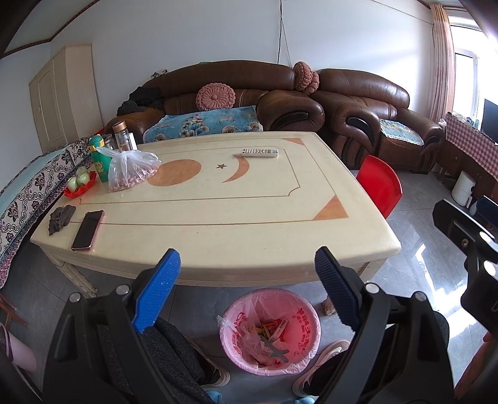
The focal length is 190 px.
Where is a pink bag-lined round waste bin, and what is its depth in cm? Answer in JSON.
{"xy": [270, 331], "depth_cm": 56.4}
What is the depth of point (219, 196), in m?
0.541
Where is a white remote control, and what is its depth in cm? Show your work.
Location: (259, 152)
Opposite edges: (240, 153), (278, 153)
Size in the image = 278 - 240 = 38 px
Actual size ≈ 14.6 cm
Depth = focal length × actual size / size in the image = 190 × 14.6 / 38 = 73.0 cm
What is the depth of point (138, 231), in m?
0.438
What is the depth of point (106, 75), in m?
1.639
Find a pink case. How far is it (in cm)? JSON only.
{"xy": [88, 229], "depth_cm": 41.3}
